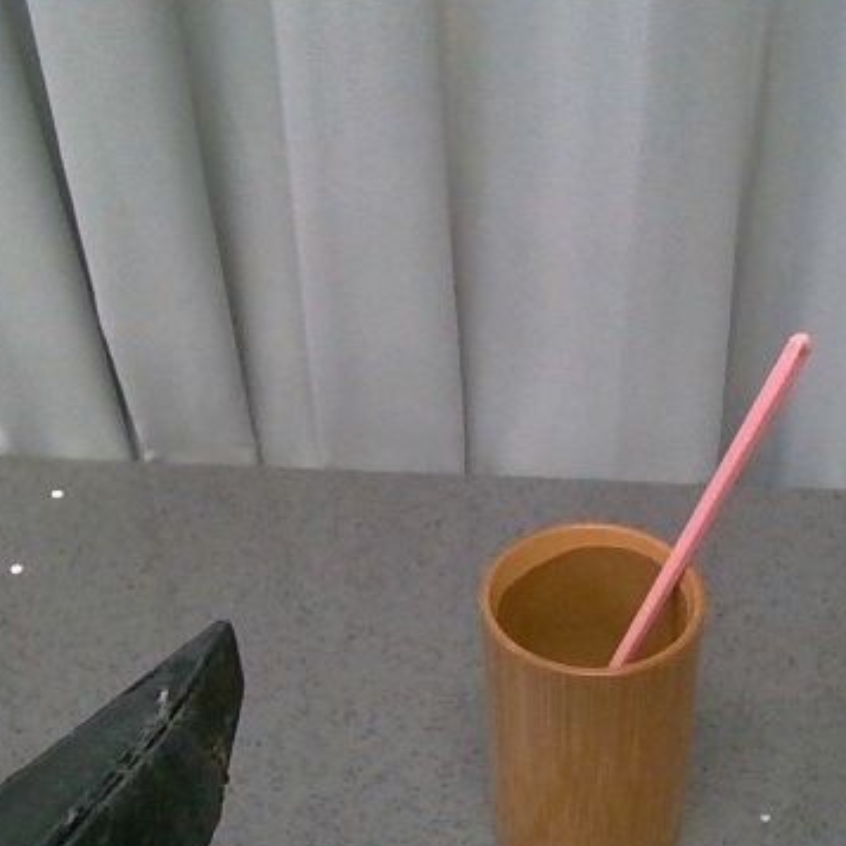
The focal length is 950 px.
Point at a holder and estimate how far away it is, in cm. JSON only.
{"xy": [593, 742], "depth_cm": 32.8}
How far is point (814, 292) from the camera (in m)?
0.583
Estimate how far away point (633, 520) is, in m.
0.594
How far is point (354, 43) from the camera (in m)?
0.486
